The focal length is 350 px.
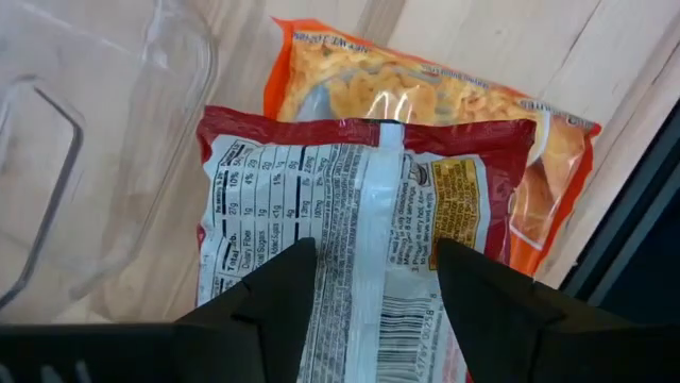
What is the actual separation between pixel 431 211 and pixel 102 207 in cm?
16.4

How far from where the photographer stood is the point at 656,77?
174 mm

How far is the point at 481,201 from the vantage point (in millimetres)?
107

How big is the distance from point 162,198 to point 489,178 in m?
0.15

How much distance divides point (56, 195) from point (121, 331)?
7.12 inches

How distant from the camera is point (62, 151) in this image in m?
0.17

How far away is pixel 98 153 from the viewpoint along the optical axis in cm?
16.6

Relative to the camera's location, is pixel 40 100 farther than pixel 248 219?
Yes

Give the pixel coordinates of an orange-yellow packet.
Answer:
(426,96)

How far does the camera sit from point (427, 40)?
0.16 metres

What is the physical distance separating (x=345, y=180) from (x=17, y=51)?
0.17 metres

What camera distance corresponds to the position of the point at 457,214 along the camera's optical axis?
4.18 inches

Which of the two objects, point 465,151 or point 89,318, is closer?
point 465,151

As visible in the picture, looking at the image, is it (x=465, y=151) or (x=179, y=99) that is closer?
(x=465, y=151)

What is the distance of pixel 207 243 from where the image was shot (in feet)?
0.37

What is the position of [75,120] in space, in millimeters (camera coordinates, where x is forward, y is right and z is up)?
(162, -128, 35)

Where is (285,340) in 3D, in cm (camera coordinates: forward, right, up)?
(7.3, -1.2, -3.1)

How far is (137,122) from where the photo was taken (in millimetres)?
163
